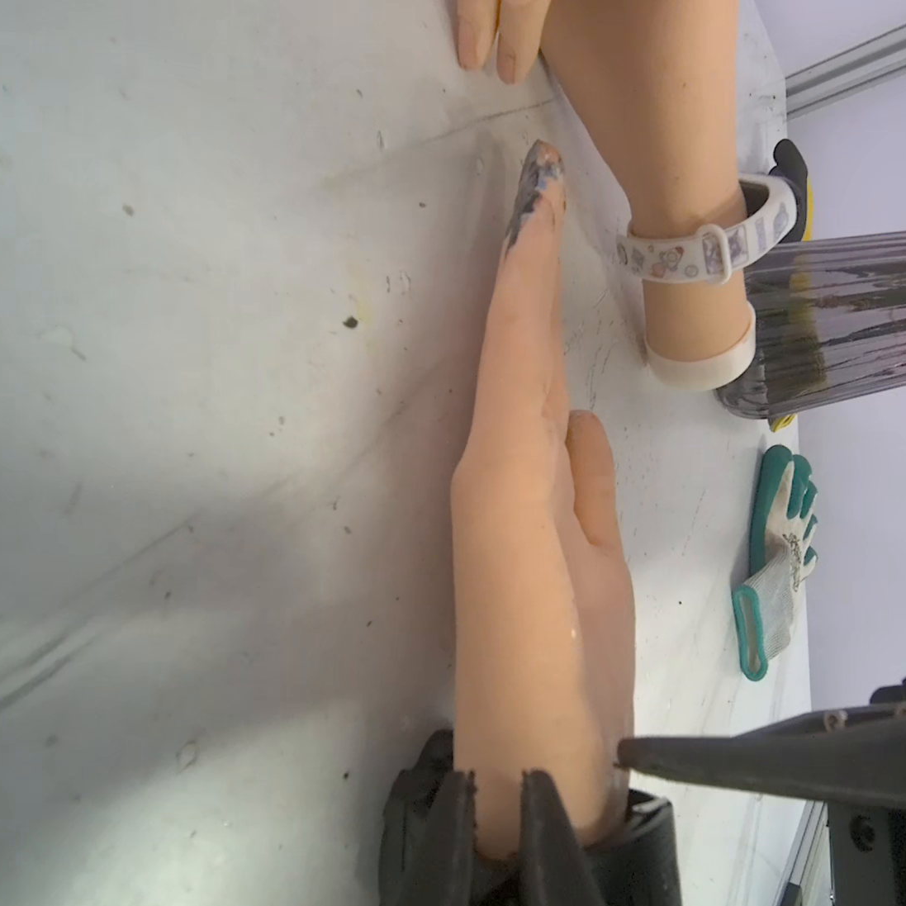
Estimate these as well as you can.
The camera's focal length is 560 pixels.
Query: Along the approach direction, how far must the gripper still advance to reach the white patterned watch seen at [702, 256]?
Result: About 6 inches.
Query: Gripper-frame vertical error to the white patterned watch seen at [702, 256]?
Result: Up 3 inches.
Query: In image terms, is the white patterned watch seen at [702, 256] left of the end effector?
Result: No.
